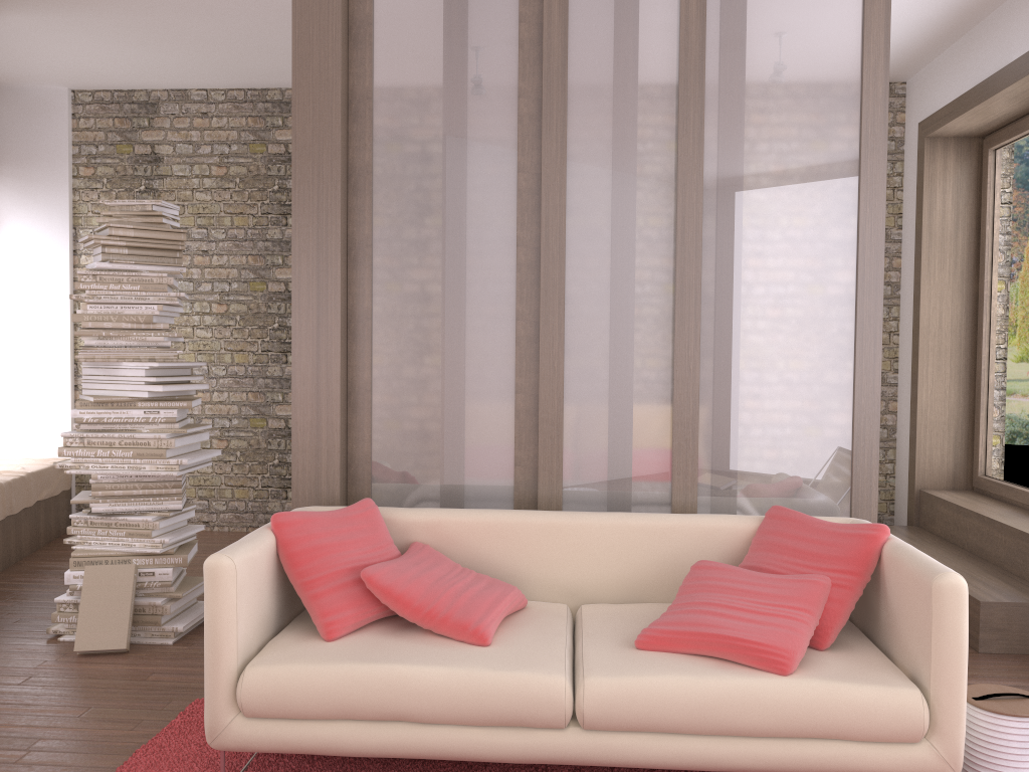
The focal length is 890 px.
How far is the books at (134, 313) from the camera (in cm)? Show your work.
Edges: (77, 313), (179, 314)
Real size ~ 50.1 cm
Size in the image = sqrt((179 - 77)**2 + (314 - 313)**2) = 102 px
Depth = focal length * real size / size in the image = 890 * 50.1 / 102 = 437.1 cm
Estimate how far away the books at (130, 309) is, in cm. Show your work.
Edges: (81, 308), (183, 310)
Real size ~ 50.2 cm
Size in the image = sqrt((183 - 81)**2 + (310 - 308)**2) = 102 px
Depth = focal length * real size / size in the image = 890 * 50.2 / 102 = 438.0 cm
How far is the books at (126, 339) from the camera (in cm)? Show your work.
Edges: (81, 338), (184, 341)
Real size ~ 50.2 cm
Size in the image = sqrt((184 - 81)**2 + (341 - 338)**2) = 103 px
Depth = focal length * real size / size in the image = 890 * 50.2 / 103 = 433.8 cm
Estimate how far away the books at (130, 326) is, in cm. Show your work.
Edges: (79, 324), (170, 326)
Real size ~ 44.4 cm
Size in the image = sqrt((170 - 79)**2 + (326 - 324)**2) = 91 px
Depth = focal length * real size / size in the image = 890 * 44.4 / 91 = 434.2 cm
